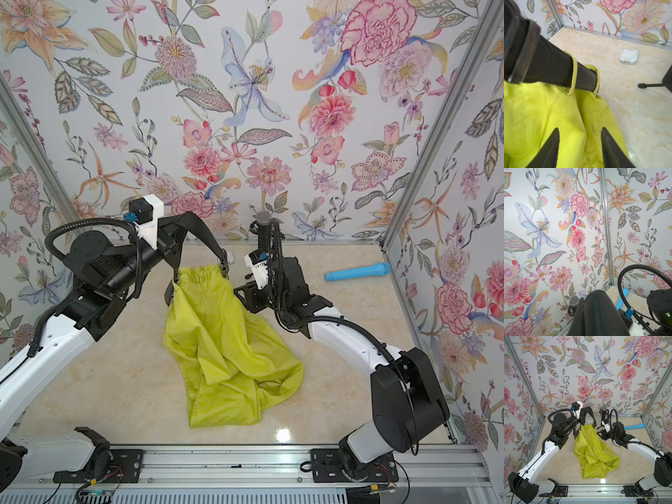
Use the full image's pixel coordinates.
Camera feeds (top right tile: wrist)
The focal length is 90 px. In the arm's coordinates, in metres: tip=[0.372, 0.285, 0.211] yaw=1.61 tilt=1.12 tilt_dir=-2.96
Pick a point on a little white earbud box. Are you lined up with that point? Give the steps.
Little white earbud box: pixel (628, 56)
Going straight down, the gripper lands at: (601, 147)
Error right in the picture ≈ 0.138 m
Error up in the picture ≈ 0.260 m
Picture right, in the arm's axes = (cos(yaw), sin(yaw)) = (cos(1.61), sin(1.61)) = (-0.039, 0.999)
Picture up, in the arm's axes = (-sin(yaw), cos(yaw)) = (-0.999, -0.039)
Move = error right * picture right + error up * picture up = 0.138 * (-0.039, 0.999) + 0.260 * (-0.999, -0.039) = (-0.265, 0.128) m
Target = tip + move = (0.372, 0.285) + (-0.265, 0.128) = (0.107, 0.413) m
Distance to move = sqrt((-0.265)^2 + 0.128^2) = 0.294 m
Lined up (within 0.02 m)? 0.294 >= 0.02, so no
